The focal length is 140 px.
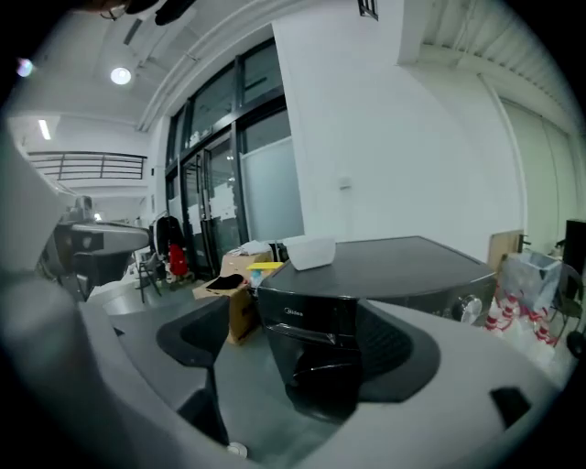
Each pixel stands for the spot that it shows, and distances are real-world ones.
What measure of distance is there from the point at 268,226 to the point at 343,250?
1.326 m

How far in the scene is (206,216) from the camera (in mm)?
2104

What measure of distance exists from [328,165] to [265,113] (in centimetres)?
143.9

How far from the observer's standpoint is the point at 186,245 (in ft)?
7.802

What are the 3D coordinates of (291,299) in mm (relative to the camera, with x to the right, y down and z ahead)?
(-3, 151, 295)

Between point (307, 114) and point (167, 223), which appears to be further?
point (167, 223)

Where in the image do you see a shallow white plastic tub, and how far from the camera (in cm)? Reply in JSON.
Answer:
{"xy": [312, 252], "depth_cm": 40.9}

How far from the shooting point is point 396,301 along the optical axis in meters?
0.200

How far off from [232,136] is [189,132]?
192.4 cm

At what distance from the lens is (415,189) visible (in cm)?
82.6

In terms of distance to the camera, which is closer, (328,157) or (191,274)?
(328,157)

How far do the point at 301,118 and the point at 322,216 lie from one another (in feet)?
3.099

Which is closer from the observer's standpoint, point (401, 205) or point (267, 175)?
point (401, 205)

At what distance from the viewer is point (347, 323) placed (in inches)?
9.34

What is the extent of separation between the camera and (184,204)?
238.6 centimetres

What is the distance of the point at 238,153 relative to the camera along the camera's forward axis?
5.738 feet

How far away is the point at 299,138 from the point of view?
1.100 m

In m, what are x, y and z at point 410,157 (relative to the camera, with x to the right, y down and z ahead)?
(0.910, -0.585, 0.795)
